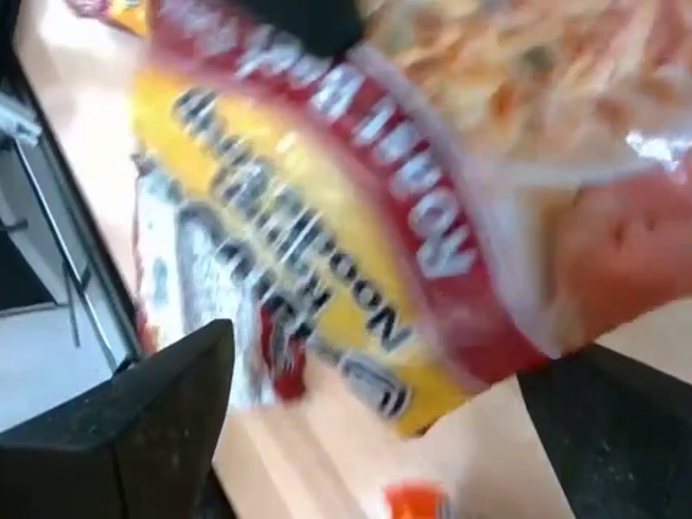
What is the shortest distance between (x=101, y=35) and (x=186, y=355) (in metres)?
0.326

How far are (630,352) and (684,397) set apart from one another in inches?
3.12

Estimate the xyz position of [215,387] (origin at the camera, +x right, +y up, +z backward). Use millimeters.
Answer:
(-25, -24, -87)

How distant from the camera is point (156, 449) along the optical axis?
0.065 m

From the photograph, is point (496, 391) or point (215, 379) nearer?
point (215, 379)

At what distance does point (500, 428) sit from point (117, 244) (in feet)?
0.931

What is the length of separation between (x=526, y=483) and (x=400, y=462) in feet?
0.168

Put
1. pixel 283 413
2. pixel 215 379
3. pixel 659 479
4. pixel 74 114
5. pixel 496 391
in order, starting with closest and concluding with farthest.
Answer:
pixel 659 479, pixel 215 379, pixel 496 391, pixel 283 413, pixel 74 114

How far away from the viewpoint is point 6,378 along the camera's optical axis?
78.03 inches

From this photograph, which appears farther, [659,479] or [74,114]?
[74,114]

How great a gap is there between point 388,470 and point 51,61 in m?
0.405

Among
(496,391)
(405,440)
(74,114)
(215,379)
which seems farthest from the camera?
(74,114)

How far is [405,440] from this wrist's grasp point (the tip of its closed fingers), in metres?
0.098

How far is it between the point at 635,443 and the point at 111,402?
0.076m

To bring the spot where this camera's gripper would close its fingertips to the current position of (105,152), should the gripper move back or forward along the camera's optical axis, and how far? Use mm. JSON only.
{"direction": "forward", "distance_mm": 219}

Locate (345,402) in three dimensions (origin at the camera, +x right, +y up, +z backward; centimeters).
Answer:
(-0.1, -6.4, -20.8)

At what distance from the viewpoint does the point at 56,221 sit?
38.4 centimetres

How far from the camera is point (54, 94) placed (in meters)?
0.377

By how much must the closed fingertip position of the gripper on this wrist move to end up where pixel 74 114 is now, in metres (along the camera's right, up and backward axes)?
(-0.218, 0.132, -0.246)

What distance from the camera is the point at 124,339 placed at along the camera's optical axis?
314 mm

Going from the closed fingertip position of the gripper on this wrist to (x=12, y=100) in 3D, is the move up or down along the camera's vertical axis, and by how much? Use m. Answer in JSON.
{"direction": "up", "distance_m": 0.167}

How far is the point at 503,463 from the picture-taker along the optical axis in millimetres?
165

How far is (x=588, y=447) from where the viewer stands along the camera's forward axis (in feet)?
0.264

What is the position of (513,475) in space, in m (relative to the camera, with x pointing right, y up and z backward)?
(0.058, -0.075, -0.163)

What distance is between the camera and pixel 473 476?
173 millimetres

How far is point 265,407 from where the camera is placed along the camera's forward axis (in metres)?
0.242

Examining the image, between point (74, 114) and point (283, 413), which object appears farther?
point (74, 114)
